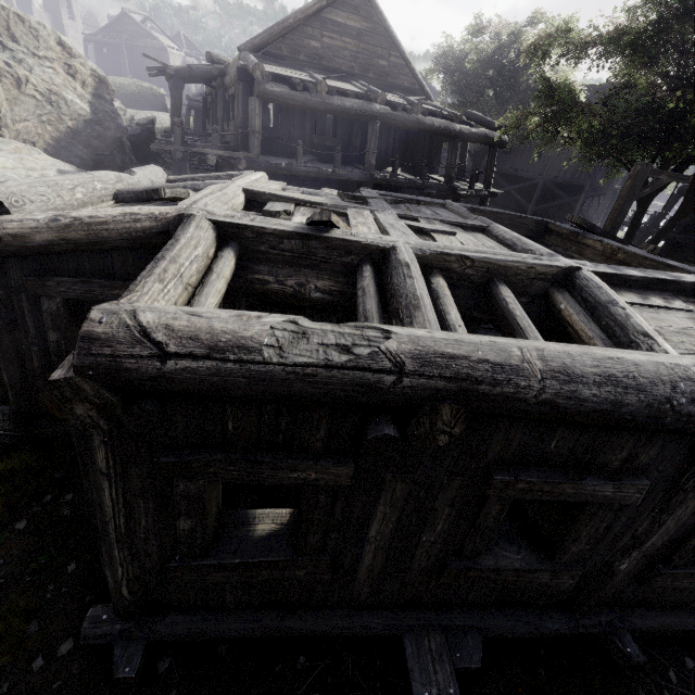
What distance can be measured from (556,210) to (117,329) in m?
34.1

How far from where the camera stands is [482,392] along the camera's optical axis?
2.18 metres

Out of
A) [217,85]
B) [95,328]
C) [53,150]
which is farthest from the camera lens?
[217,85]

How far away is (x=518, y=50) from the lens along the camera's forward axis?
21.3 m

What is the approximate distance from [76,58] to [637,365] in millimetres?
21220

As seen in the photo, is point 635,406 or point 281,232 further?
point 281,232

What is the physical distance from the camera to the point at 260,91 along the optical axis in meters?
11.4

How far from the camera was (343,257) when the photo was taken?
3.91 m

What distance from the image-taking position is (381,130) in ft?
52.0

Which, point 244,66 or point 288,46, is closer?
point 244,66

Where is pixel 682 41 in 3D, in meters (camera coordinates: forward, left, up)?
(10.46, -10.08, 9.20)

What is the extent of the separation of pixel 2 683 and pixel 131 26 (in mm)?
64589

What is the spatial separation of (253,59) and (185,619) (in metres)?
14.5

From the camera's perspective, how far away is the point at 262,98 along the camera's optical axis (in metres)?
11.6

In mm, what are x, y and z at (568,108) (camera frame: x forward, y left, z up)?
(13703, -8714, 9442)

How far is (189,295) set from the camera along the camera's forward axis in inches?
118

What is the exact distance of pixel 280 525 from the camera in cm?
315

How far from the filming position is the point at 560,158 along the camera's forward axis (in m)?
25.5

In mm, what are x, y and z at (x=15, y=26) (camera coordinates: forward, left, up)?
(12797, 12217, 11817)

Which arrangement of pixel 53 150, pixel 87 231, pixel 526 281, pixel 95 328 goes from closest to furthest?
1. pixel 95 328
2. pixel 87 231
3. pixel 526 281
4. pixel 53 150

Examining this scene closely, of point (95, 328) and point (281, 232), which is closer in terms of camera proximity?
point (95, 328)

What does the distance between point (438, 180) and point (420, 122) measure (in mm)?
2961

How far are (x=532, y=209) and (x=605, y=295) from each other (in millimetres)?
28588
